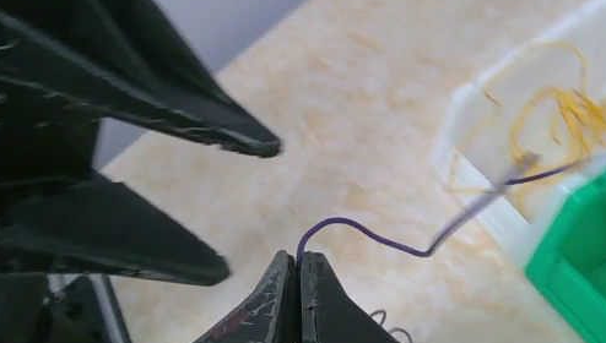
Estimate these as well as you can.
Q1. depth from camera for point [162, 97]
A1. 0.157 m.

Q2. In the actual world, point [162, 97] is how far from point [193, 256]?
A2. roughly 0.059 m

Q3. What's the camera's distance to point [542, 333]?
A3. 0.330 m or so.

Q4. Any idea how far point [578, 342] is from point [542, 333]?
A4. Estimated: 0.021 m.

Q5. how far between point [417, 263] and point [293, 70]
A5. 0.313 m

